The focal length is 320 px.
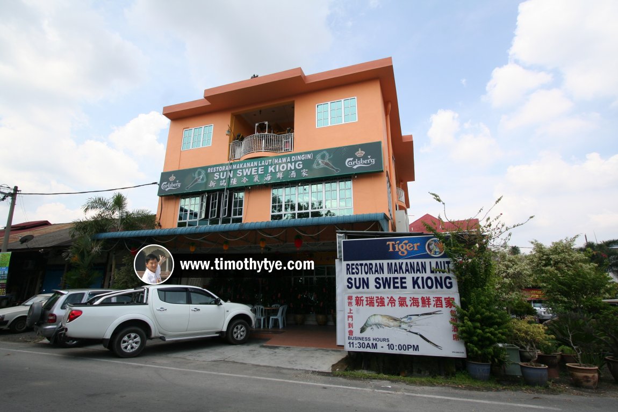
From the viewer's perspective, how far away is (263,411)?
4160mm

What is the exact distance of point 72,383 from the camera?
5164 mm

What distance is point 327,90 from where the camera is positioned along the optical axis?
542 inches

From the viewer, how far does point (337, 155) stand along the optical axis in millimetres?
12289

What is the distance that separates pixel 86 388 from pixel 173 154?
12.3 m

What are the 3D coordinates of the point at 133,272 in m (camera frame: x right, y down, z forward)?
(-7.24, 2.72, 12.97)

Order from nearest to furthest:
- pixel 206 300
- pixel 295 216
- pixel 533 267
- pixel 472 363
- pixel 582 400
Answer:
1. pixel 582 400
2. pixel 472 363
3. pixel 206 300
4. pixel 295 216
5. pixel 533 267

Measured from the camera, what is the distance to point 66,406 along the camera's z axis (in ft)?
13.6

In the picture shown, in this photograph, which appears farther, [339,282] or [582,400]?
[339,282]

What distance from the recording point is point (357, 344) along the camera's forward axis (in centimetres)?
688

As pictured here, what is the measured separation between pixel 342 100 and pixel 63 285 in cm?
1478

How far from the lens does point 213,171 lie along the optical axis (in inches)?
555

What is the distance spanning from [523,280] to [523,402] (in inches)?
334

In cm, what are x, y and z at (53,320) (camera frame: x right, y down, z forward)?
(-647, 290, 798)

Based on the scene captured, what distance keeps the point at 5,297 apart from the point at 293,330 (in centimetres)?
1192

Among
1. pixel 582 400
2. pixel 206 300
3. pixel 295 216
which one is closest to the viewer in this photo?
pixel 582 400

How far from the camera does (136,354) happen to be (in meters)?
7.31

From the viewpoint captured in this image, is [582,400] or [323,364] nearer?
[582,400]

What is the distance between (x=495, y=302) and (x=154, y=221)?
45.3 feet

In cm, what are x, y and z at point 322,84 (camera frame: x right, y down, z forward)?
(57, -522, 1355)

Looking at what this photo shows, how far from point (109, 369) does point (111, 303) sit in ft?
5.18

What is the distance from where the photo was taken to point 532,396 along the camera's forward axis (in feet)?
17.2

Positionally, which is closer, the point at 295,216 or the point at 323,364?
the point at 323,364
